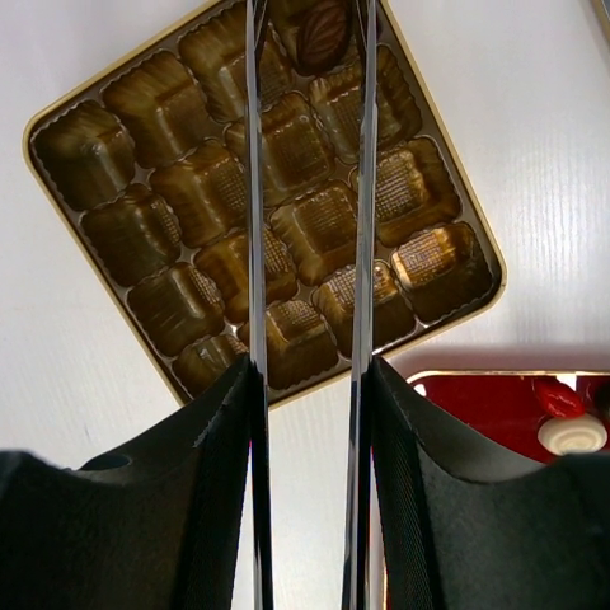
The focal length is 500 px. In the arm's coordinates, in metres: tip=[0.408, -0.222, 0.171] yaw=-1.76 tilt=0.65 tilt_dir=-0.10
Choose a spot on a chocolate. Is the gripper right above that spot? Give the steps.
Chocolate: at (324, 34)
Where the gripper would land: (328, 289)
Gap right in the picture ≈ -0.002 m
Gap up in the picture ≈ 0.126 m
Picture right, in the arm's axes = (cos(yaw), sin(yaw)) = (cos(-1.76), sin(-1.76)) = (-0.188, -0.982)
Picture up, in the arm's axes = (-sin(yaw), cos(yaw)) = (0.982, -0.188)
Move = gap right × picture right + gap up × picture up = -0.002 × (-0.188, -0.982) + 0.126 × (0.982, -0.188) = (0.124, -0.022) m
Target = tip + move = (0.408, -0.222) + (0.124, -0.022) = (0.532, -0.244) m
Distance to move = √(0.124² + (-0.022)²) = 0.126 m
Lined up (within 0.02 m)? 0.126 ≥ 0.02, so no
